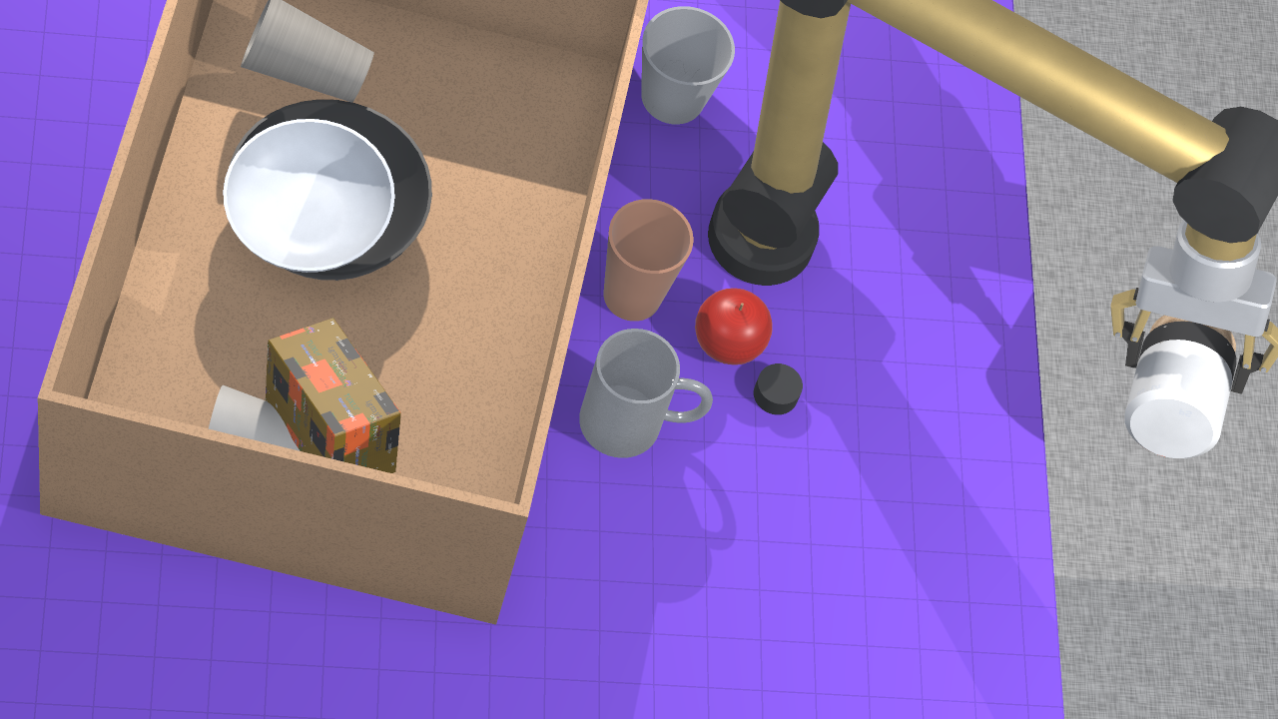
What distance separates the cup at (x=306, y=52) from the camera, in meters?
2.84
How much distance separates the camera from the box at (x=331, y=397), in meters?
2.65
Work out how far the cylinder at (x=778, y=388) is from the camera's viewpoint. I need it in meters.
2.87
